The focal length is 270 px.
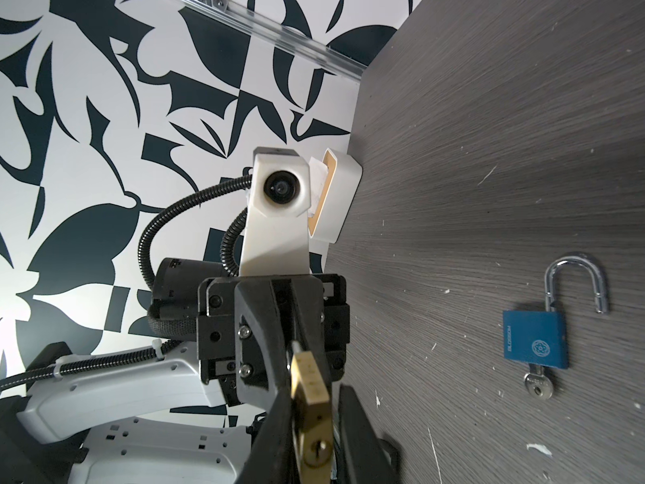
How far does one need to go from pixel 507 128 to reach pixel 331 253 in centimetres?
43.3

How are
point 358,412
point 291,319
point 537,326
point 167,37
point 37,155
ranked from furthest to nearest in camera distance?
point 167,37, point 37,155, point 537,326, point 291,319, point 358,412

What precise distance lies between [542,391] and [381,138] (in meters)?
0.436

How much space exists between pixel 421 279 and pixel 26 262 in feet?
2.485

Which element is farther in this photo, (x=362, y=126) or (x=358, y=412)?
(x=362, y=126)

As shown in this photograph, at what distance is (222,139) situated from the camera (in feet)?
2.170

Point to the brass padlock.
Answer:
(310,377)

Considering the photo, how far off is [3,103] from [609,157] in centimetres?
91.6

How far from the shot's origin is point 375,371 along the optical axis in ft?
1.258

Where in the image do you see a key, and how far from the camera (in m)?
(537, 383), 0.193 m

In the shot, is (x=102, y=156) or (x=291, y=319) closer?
(x=291, y=319)

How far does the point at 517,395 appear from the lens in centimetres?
20.9

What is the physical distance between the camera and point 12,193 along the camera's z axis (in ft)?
1.746

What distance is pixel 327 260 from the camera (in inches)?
26.38

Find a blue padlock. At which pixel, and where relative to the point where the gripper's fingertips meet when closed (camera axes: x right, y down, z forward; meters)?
[535, 343], offset (0.152, 0.015, 0.098)

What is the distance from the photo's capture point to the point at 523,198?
23.6cm

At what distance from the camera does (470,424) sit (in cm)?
23.8

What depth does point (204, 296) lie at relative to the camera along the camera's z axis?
17.1cm

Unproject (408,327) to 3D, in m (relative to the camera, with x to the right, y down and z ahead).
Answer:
(0.106, 0.100, 0.339)

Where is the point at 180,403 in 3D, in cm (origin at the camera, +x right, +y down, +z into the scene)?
(-14.4, 15.3, 26.9)
